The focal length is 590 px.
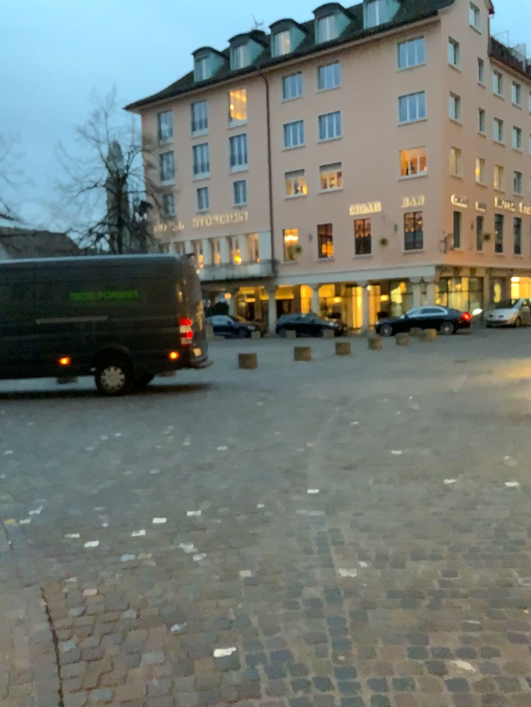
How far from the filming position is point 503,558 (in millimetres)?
3271

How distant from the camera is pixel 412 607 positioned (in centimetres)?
276

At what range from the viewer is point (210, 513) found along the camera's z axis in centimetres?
428

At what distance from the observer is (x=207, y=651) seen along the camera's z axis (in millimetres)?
2469

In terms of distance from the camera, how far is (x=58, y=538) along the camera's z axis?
3951 mm

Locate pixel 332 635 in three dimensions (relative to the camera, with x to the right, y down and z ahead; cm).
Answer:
(29, 124, 255)

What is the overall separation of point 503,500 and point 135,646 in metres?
2.82

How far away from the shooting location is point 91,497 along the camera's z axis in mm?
4863

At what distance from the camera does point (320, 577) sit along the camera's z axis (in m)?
3.13

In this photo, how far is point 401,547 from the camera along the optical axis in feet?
11.5

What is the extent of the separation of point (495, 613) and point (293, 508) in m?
1.81

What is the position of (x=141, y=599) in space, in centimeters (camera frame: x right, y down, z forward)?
(-62, 127, 297)

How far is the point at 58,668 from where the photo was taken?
7.93 ft

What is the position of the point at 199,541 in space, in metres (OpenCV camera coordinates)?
(-0.41, 1.23, 3.75)
